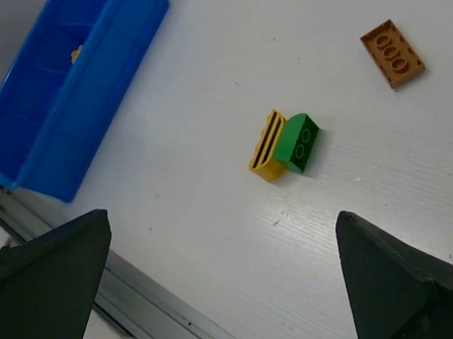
> Left or right: which way does the loose green brick @ (296, 143) travel to reach the loose brown-orange brick @ (392, 54) in this shot?
right
> I need the image direction: is the loose brown-orange brick @ (392, 54) up or down from the loose green brick @ (296, 143) in this shot?
up
